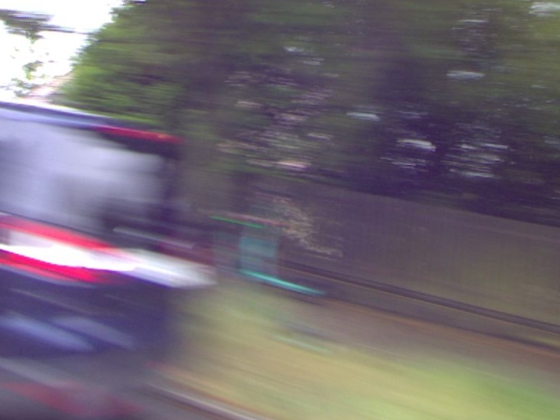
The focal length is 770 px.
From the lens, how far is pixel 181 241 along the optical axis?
4208 mm

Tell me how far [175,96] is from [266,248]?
9.85 ft

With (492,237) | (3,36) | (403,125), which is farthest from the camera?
(403,125)

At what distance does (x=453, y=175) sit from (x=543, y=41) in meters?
2.03

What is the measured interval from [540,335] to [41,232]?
254 inches

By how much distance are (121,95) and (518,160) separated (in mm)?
5799

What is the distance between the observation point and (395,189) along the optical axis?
1088 cm

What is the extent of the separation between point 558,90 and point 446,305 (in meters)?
2.67

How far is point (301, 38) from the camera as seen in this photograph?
5737 mm

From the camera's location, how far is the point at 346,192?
36.4ft

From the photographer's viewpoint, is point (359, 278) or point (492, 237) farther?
point (359, 278)

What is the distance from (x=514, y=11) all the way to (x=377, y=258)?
3.21 metres

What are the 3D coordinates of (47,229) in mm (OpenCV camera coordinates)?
(-1065, 84, 3505)

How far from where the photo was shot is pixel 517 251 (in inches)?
398

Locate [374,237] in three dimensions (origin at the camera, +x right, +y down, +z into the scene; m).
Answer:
(1.14, 0.30, 9.51)

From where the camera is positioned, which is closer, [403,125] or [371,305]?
[371,305]

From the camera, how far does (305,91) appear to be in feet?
40.9

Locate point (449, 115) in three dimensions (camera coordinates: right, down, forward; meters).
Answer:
(1.97, -1.07, 9.03)

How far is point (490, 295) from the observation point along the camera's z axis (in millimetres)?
10856

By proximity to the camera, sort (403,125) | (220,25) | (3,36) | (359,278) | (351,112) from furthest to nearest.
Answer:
(351,112)
(403,125)
(359,278)
(3,36)
(220,25)

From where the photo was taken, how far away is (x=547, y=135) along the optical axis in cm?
822

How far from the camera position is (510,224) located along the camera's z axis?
10.7 metres

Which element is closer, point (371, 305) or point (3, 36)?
point (3, 36)
